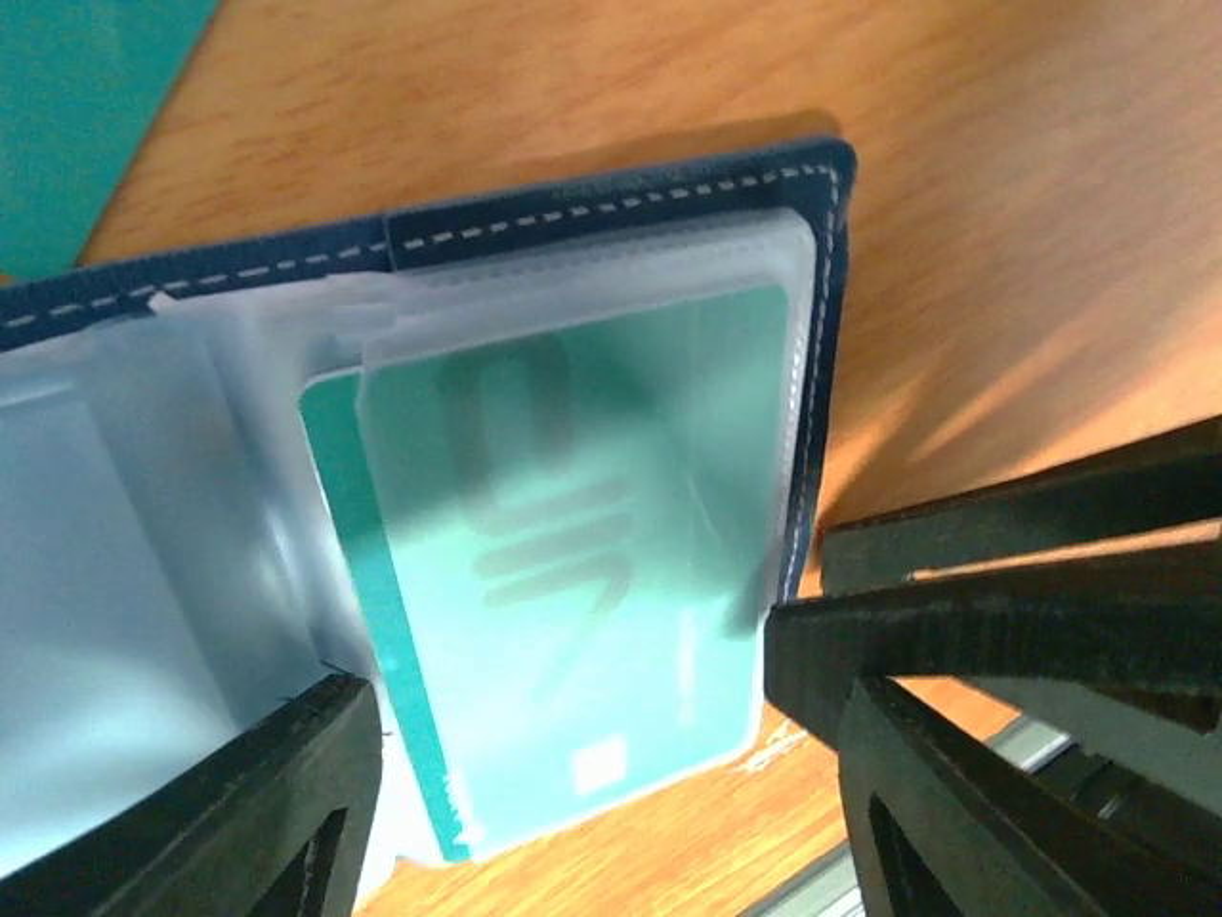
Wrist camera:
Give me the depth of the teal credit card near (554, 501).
Around 8.6 centimetres
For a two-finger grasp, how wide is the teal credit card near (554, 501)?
Around 5.6 centimetres
